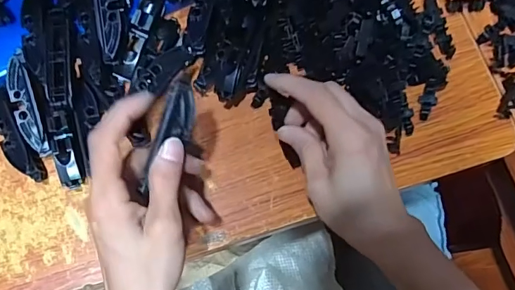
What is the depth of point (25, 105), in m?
0.316
